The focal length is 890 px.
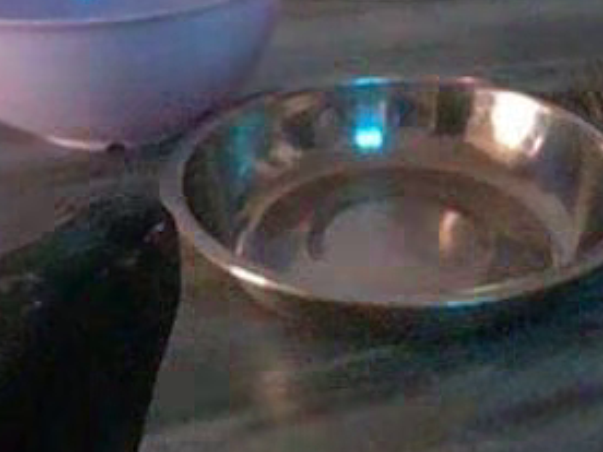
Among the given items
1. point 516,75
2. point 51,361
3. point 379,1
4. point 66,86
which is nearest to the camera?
point 51,361

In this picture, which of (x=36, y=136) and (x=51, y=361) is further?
(x=36, y=136)

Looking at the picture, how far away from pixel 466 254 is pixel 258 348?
69 mm

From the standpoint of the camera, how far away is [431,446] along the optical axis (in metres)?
0.215

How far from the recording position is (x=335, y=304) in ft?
0.731

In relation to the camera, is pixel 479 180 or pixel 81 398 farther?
pixel 479 180

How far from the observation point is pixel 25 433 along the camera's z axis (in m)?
0.067

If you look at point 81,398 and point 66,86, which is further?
point 66,86

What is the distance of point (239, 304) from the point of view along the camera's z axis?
26.3 cm

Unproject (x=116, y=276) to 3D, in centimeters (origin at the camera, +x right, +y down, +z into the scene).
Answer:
(-1.7, 0.5, 8.6)

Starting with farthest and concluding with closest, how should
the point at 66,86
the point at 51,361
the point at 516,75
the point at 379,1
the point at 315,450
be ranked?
the point at 379,1
the point at 516,75
the point at 66,86
the point at 315,450
the point at 51,361

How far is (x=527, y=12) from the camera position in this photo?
1.656 feet

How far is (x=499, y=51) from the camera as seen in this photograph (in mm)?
442

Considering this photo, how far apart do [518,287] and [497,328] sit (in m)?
0.030

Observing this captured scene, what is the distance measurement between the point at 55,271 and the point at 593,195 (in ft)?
0.723

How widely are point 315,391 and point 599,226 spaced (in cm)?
9.9

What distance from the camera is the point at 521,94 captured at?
29.7 centimetres

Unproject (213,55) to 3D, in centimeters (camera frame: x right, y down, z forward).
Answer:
(-3.0, -5.9, 30.5)

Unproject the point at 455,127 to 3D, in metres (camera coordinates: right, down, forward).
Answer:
(0.055, -0.034, 0.306)

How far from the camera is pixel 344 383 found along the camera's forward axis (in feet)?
0.768

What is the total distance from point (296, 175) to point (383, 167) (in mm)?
31

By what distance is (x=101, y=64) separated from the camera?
0.944 ft
